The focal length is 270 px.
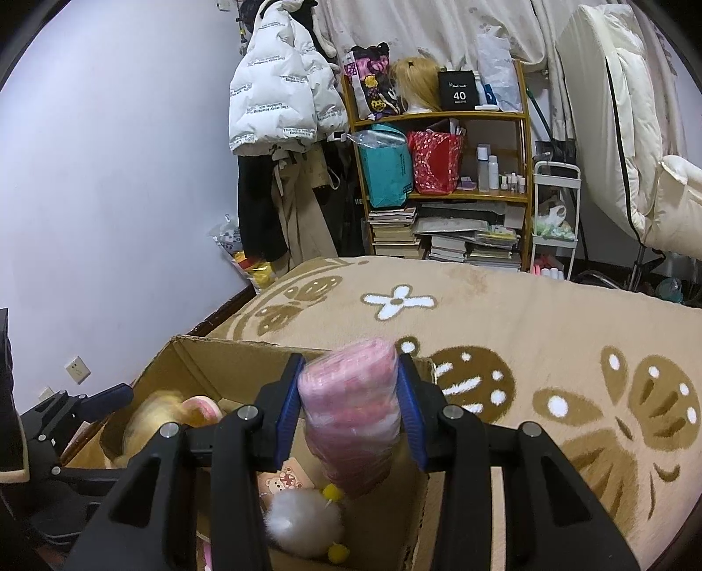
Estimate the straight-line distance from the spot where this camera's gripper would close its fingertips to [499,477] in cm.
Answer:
18.5

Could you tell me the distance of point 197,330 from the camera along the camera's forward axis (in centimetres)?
109.9

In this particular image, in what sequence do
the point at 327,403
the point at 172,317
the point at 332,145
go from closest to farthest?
the point at 327,403, the point at 172,317, the point at 332,145

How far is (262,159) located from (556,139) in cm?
118.7

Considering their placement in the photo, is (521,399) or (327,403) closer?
(327,403)

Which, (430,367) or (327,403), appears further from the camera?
(430,367)

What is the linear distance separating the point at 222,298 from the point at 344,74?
113.9 cm

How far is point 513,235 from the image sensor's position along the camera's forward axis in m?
0.936

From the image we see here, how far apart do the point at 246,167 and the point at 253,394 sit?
0.942 meters

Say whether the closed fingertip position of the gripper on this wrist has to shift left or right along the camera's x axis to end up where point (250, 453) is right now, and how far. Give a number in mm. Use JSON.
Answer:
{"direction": "left", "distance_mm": 28}

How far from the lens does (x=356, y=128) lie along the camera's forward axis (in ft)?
3.065

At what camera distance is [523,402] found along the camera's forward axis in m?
0.219

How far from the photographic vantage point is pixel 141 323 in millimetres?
857

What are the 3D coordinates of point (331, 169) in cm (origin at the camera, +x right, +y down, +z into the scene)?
(-8.2, -53.8, 110.7)

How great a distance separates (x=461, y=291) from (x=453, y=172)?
71.2 cm

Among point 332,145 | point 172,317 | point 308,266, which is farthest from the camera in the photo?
point 332,145

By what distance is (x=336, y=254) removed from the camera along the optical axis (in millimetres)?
1175

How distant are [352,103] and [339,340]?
956mm

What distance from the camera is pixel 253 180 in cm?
94.0

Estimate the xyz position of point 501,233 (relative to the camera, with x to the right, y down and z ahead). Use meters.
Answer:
(0.610, -0.233, 0.952)

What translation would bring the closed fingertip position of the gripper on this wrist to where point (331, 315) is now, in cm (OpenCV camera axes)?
(-3.0, -0.1, 27.4)

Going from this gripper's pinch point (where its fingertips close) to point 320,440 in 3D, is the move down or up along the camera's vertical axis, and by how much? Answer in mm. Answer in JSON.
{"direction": "down", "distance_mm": 21}

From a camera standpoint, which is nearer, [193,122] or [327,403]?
[327,403]

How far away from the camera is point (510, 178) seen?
0.867 m

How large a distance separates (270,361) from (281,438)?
0.143 metres

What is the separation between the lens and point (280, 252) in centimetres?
111.3

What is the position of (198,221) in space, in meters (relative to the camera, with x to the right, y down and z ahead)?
(-0.664, -0.308, 1.030)
